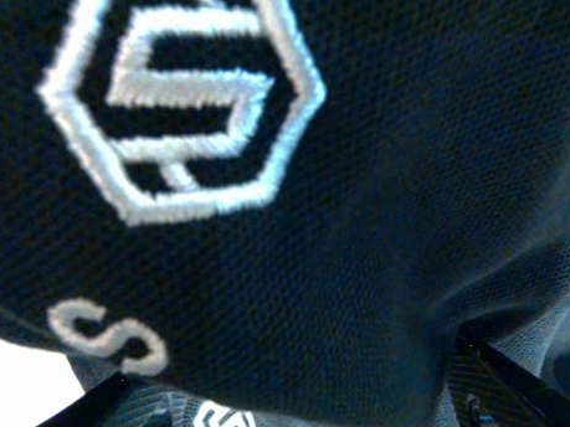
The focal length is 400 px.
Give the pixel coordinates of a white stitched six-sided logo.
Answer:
(179, 102)

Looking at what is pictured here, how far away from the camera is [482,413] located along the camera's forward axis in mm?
77

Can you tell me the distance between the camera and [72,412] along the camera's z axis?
0.06 m

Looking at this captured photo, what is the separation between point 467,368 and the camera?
0.274 feet

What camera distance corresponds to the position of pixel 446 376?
96 mm

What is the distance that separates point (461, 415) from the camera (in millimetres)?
86

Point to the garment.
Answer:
[417,176]

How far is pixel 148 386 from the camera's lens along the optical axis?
0.254 ft

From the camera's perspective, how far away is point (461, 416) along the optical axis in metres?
0.09

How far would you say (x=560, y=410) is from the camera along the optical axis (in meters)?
0.06
